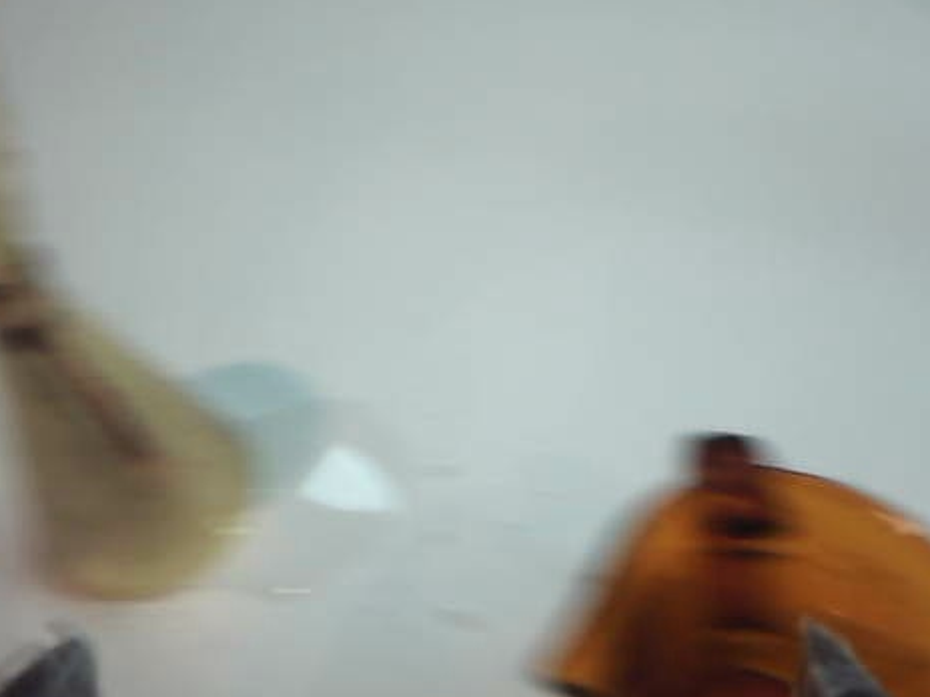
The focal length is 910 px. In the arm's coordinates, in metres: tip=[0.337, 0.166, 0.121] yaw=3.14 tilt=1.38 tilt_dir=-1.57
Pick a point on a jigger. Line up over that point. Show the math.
Jigger: pixel (19, 355)
Where the gripper would land: below the picture
Offset right in the picture: about -0.086 m
Offset up in the picture: about 0.068 m
Picture right, in the arm's axes = (cos(yaw), sin(yaw)) = (cos(3.14), sin(3.14)) = (-1.000, 0.002)
Picture up, in the arm's axes = (-sin(yaw), cos(yaw)) = (-0.002, -1.000)
Move = offset right * picture right + offset up * picture up = -0.086 * (-1.000, 0.002) + 0.068 * (-0.002, -1.000) = (0.086, -0.068) m
New position = tip + move = (0.337, 0.166) + (0.086, -0.068) = (0.423, 0.098) m
Distance to move = sqrt(0.086^2 + (-0.068)^2) = 0.110 m
Lined up before moving (within 0.02 m)? 0.110 >= 0.02, so no
